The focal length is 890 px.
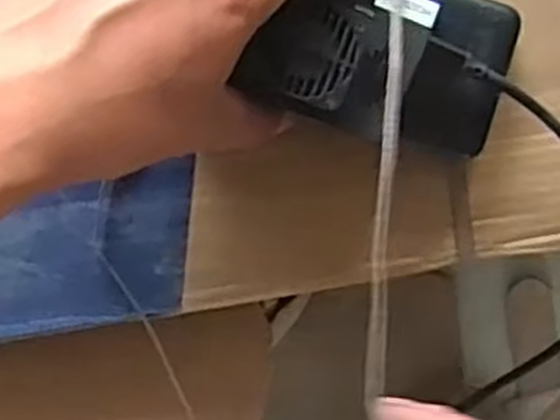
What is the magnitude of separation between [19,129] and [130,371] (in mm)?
233

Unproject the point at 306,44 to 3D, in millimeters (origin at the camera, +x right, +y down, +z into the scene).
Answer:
(11, -66, 356)

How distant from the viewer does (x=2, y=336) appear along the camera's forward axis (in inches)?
17.72

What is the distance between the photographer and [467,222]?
0.438 metres

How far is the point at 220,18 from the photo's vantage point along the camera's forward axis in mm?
314

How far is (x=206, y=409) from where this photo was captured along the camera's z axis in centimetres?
49.1

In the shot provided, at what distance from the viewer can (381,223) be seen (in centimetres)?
33.8

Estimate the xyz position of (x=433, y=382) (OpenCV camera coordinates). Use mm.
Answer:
(95, 107, 550)

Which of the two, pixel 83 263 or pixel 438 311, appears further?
pixel 438 311

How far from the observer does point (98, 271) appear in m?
0.443

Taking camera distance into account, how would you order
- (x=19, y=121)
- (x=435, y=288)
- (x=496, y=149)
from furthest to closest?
(x=435, y=288), (x=496, y=149), (x=19, y=121)

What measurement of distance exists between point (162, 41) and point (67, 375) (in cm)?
25.2

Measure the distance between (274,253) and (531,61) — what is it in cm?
15.6

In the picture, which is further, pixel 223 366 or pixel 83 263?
pixel 223 366

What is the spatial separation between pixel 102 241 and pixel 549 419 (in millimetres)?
304

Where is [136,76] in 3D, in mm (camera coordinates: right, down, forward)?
(-47, -45, 304)

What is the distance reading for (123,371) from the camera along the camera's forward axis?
49.5 centimetres

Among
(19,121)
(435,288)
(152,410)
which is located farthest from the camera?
(435,288)

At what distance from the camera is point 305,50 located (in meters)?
0.355

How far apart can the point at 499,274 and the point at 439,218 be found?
0.449ft

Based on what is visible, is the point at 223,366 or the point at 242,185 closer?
the point at 242,185

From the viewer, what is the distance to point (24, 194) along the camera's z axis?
0.966 feet

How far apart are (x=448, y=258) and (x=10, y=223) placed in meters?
0.211
